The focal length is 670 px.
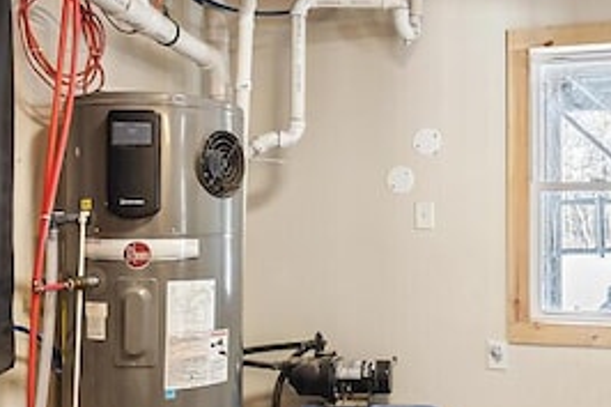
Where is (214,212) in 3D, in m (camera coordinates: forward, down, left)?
(2.05, 0.03, 0.27)

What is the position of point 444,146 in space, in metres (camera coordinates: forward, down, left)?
(2.99, -0.25, -0.63)

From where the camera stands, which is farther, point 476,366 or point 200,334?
point 476,366

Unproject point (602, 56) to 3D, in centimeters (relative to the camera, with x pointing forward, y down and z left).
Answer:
(287, -64, -131)

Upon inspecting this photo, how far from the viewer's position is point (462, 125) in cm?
297

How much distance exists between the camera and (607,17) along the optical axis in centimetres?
280

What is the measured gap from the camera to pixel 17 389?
210 centimetres

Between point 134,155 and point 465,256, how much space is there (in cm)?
159

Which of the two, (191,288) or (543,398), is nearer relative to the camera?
(191,288)

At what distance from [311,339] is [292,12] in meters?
1.47

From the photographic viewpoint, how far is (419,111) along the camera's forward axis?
9.93 feet

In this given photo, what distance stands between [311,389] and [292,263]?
624 mm

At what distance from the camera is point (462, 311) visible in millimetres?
2922

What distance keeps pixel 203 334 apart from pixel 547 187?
171cm

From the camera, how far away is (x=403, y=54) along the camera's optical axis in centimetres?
306

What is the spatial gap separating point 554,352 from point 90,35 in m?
2.19

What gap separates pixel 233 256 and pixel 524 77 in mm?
1586

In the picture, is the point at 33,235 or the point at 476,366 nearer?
the point at 33,235

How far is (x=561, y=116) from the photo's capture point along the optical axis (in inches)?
116

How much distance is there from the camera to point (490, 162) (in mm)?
2926

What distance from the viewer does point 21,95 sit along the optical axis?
2177 mm
